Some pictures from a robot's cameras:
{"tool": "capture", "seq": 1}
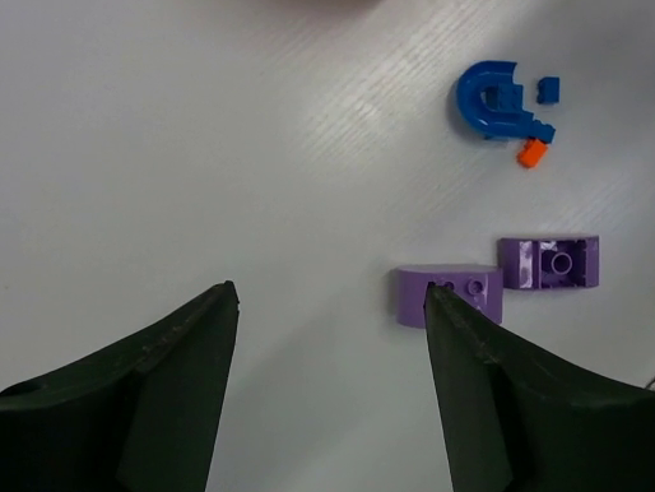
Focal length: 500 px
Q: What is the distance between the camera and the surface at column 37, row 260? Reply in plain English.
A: The surface at column 37, row 260 has a depth from the camera of 0.296 m.
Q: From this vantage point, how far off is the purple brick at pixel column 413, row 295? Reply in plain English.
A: From where the picture was taken, the purple brick at pixel column 413, row 295 is about 0.278 m away.
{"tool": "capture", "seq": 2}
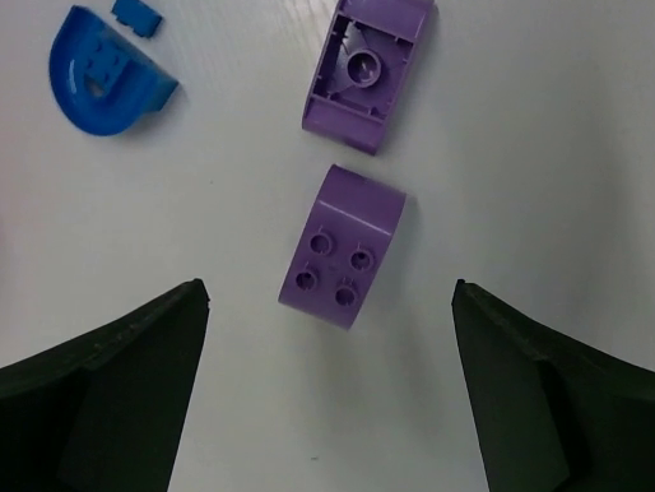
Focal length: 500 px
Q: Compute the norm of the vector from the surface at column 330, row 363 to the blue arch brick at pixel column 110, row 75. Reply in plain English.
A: The 3D distance between the surface at column 330, row 363 and the blue arch brick at pixel column 110, row 75 comes to 0.161 m.
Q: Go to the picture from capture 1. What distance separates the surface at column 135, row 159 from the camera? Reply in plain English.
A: The distance from the camera to the surface at column 135, row 159 is 0.294 m.
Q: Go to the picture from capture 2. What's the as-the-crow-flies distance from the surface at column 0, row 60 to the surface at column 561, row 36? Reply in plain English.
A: Between the surface at column 0, row 60 and the surface at column 561, row 36, the distance is 0.234 m.
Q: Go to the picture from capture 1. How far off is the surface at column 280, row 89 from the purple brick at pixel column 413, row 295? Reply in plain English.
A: The surface at column 280, row 89 lies at a distance from the purple brick at pixel column 413, row 295 of about 0.143 m.
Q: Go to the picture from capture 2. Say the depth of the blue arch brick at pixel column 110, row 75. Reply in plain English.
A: The camera depth at the blue arch brick at pixel column 110, row 75 is 0.198 m.
